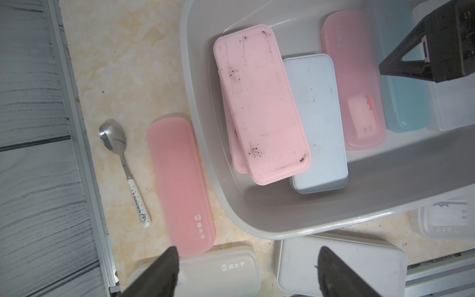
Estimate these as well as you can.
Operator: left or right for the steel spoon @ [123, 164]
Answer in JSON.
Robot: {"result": "left"}
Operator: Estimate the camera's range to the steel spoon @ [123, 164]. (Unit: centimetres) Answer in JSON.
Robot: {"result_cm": 28.6}
